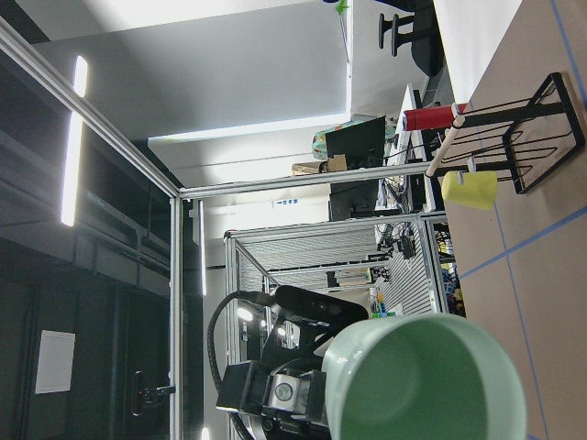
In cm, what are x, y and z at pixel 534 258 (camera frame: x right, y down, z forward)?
(47.5, 8.0, 83.4)

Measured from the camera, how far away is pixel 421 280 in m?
2.165

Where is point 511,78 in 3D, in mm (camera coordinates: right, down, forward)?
(436, -281, 847)

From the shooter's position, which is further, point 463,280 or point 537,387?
point 463,280

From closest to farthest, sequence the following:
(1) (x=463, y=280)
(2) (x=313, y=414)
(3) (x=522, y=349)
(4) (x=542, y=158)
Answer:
(2) (x=313, y=414), (4) (x=542, y=158), (3) (x=522, y=349), (1) (x=463, y=280)

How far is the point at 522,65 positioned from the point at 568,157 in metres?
0.225

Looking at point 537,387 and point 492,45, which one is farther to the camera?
point 492,45

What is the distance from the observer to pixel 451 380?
21.1 cm

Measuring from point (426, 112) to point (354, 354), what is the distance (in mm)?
1257

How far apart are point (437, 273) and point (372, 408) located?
74.42 inches

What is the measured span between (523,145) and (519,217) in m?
0.153

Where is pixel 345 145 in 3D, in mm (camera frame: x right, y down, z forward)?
(282, -400, 2313)

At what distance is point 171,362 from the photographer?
52.10 inches

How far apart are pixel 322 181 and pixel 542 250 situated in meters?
0.811

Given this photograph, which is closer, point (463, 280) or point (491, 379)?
point (491, 379)

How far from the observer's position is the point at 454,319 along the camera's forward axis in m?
0.170

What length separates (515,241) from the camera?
35.80 inches

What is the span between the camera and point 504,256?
97.4 cm

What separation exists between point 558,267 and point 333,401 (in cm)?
72.9

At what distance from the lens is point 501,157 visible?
36.83 inches

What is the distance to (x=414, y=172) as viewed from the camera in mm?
1460

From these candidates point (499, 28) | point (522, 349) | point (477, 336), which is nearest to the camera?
point (477, 336)

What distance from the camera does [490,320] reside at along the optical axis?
3.651ft
